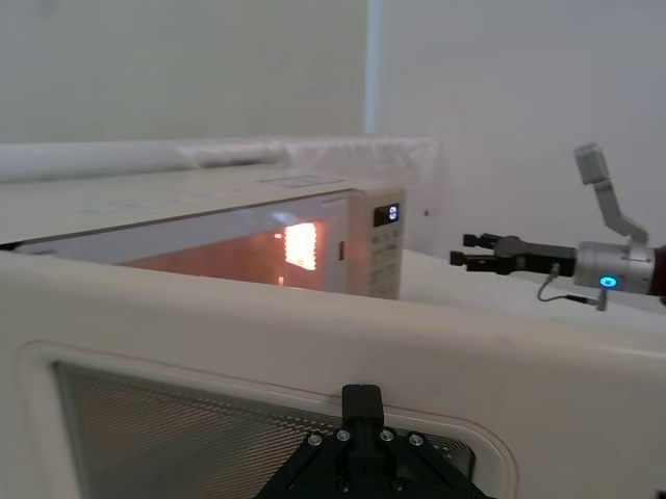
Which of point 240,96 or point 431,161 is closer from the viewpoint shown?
point 240,96

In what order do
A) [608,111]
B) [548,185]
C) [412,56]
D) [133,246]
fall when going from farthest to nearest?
[412,56], [548,185], [608,111], [133,246]

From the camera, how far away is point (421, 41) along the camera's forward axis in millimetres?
1072

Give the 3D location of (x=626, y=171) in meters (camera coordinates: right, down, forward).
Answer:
(0.636, -0.172, 0.895)

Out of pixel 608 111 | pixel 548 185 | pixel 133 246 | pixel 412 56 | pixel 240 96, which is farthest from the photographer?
pixel 412 56

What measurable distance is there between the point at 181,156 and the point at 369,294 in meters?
0.34

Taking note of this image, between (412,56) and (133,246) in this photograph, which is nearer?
(133,246)

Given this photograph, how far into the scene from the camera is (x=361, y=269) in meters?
0.49

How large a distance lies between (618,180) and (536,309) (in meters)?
0.41

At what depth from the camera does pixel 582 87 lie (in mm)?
902

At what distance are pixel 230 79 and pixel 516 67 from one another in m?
0.66

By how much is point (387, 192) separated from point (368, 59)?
2.561 ft

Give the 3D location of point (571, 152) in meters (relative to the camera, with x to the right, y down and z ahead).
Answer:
(0.542, -0.225, 0.944)

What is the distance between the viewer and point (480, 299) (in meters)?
0.78

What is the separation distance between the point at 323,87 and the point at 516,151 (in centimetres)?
49.8

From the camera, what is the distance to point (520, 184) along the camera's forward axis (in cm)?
102.4

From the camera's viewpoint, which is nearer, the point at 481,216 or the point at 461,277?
the point at 461,277

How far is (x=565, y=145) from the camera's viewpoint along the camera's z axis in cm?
94.7

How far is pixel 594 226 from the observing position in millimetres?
954

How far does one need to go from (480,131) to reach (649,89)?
34.8 centimetres

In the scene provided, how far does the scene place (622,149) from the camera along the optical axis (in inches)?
35.00

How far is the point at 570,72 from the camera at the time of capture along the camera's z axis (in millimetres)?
907

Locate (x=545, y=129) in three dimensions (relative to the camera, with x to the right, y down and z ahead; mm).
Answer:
(491, -283, 963)
